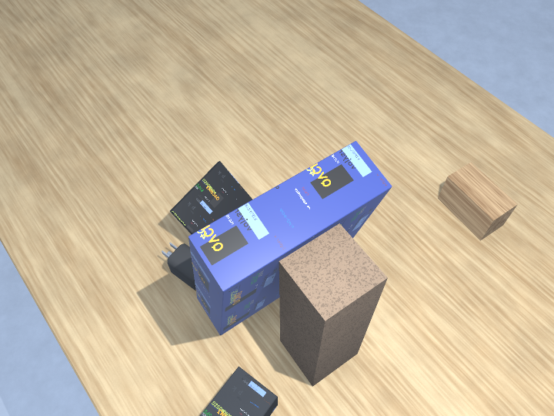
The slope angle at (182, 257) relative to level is 0°.
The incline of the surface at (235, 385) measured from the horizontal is 0°.
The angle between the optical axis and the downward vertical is 33°.
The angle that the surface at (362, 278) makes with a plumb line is 90°.
